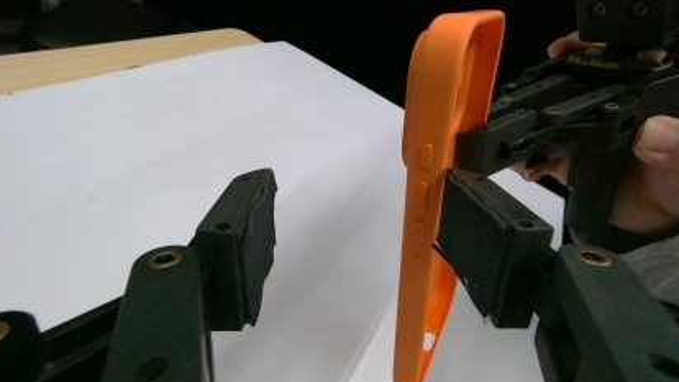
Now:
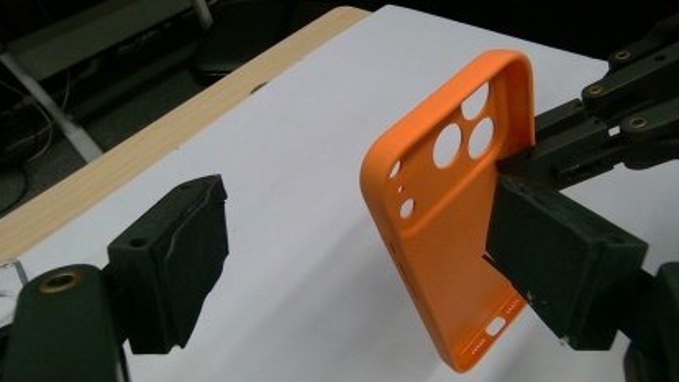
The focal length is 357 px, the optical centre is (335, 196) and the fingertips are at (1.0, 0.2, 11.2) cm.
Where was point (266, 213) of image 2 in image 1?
[141, 189]
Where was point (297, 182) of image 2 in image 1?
[183, 164]
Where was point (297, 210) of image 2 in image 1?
[182, 192]
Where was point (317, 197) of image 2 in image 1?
[206, 183]
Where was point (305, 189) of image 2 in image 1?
[193, 173]
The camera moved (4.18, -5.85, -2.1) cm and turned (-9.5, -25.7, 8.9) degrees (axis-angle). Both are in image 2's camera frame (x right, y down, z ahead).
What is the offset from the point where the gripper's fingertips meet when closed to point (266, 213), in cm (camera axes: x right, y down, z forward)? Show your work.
Match in image 1: (141, 189)
Lens distortion: small
Corrected for the turn = (141, 189) rotated by (9.5, 25.7, -8.9) degrees = (313, 148)
Disparity in y = 148 − 213 = -65 px
Pixels from centre = 148 − 196 = -48 px
Depth = (focal length × move down − pixels from centre × move ahead) ÷ disparity = (357 × (-5.85) − (-48) × (-2.1)) ÷ (-65) = (-2088.45 − 100.8) ÷ (-65) = -2189.25 ÷ (-65) = 33.7 cm
Right of the camera = (x − centre x) × depth ÷ focal length = (266 − 335) × 33.7 ÷ 357 = -6.5 cm
Down from the camera = (y − centre y) × depth ÷ focal length = (213 − 196) × 33.7 ÷ 357 = 1.6 cm
From the fingertips = (right, down, depth) − fingertips = (-6.5, 1.6, 33.7) − (1.0, 0.2, 11.2) = (-7.5, 1.4, 22.5) cm
Is that point where the fingertips would close? no
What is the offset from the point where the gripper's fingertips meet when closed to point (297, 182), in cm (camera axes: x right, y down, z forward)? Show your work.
Match in image 1: (183, 164)
Lens distortion: small
Corrected for the turn = (183, 164) rotated by (9.5, 25.7, -8.9) degrees = (342, 118)
Disparity in y = 118 − 182 = -64 px
Pixels from centre = 118 − 196 = -78 px
Depth = (focal length × move down − pixels from centre × move ahead) ÷ disparity = (357 × (-5.85) − (-78) × (-2.1)) ÷ (-64) = (-2088.45 − 163.8) ÷ (-64) = -2252.25 ÷ (-64) = 35.2 cm
Right of the camera = (x − centre x) × depth ÷ focal length = (297 − 335) × 35.2 ÷ 357 = -3.7 cm
Down from the camera = (y − centre y) × depth ÷ focal length = (182 − 196) × 35.2 ÷ 357 = -1.4 cm
From the fingertips = (right, down, depth) − fingertips = (-3.7, -1.4, 35.2) − (1.0, 0.2, 11.2) = (-4.7, -1.6, 24.0) cm
Is that point where the fingertips would close? no
